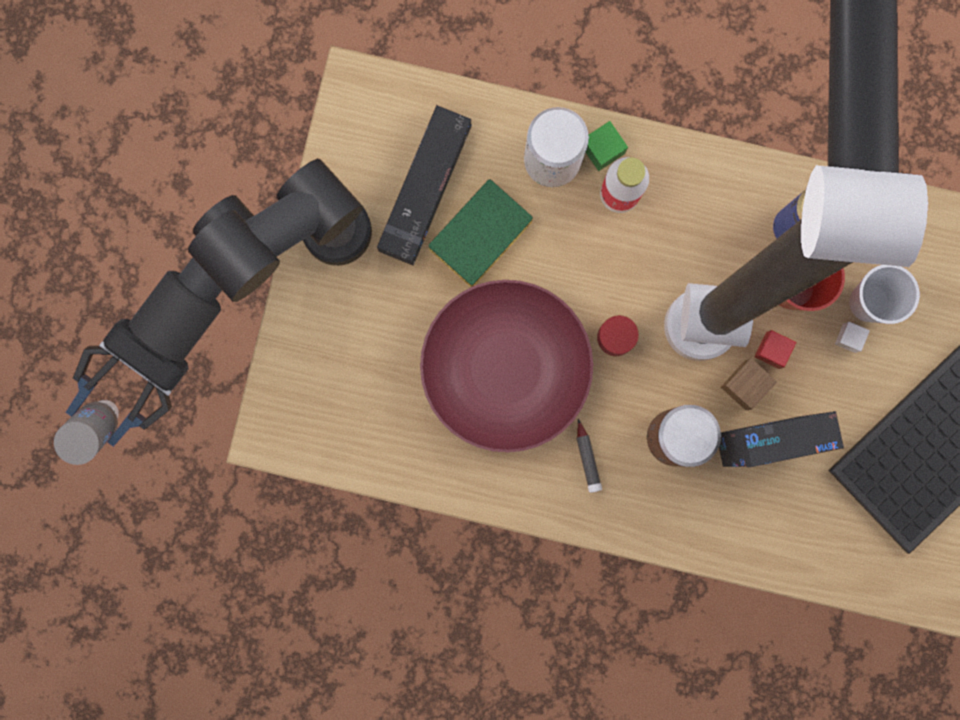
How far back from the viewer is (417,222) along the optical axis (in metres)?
1.623

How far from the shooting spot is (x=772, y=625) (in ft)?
8.338

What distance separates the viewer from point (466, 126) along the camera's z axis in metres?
1.631

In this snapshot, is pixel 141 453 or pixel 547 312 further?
pixel 141 453

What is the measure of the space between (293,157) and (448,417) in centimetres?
112.0

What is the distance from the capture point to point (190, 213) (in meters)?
2.593

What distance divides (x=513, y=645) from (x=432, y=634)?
0.145 metres

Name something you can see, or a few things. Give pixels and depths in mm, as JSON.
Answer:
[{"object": "box", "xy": [781, 440], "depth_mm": 1471}, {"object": "can", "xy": [684, 436], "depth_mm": 1523}]

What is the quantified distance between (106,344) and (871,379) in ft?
2.814

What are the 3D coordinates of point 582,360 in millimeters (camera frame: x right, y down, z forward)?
(116, 1, 1619)

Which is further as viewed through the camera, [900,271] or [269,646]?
[269,646]

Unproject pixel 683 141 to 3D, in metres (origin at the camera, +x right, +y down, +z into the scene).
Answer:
(0.237, -0.255, 1.670)

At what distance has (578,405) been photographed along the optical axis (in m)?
1.605

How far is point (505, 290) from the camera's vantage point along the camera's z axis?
1625mm

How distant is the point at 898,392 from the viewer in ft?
5.410

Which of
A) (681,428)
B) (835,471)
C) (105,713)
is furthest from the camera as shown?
(105,713)

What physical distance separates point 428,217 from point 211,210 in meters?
0.258

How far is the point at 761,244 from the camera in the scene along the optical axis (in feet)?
5.449
